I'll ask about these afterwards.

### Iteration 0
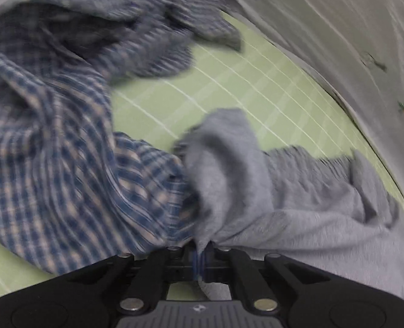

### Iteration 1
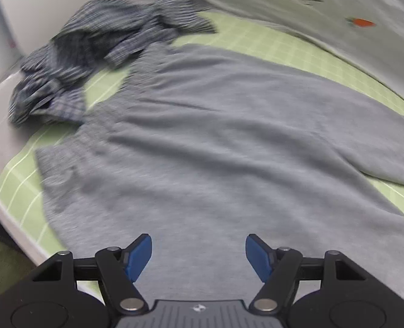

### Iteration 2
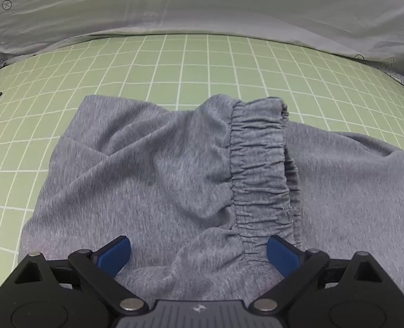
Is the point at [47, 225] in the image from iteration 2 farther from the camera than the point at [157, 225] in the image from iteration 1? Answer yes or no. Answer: no
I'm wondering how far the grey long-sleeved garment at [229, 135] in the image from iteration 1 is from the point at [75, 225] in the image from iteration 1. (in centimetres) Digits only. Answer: 19.6
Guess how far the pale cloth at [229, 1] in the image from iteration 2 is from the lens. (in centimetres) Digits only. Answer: 34.5
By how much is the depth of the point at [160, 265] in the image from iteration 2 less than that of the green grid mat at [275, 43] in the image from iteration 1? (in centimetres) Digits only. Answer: 29.0
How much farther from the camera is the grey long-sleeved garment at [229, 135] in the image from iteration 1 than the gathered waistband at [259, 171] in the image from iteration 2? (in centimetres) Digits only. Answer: 10.1
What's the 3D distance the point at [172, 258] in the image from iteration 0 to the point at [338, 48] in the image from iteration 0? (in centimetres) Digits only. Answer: 43.8
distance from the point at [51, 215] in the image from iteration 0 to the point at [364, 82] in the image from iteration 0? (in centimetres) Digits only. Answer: 50.6
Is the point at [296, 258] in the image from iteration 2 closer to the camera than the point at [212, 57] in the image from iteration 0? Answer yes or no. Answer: yes
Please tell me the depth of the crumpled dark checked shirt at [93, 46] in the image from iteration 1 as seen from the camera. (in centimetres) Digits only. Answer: 33.9
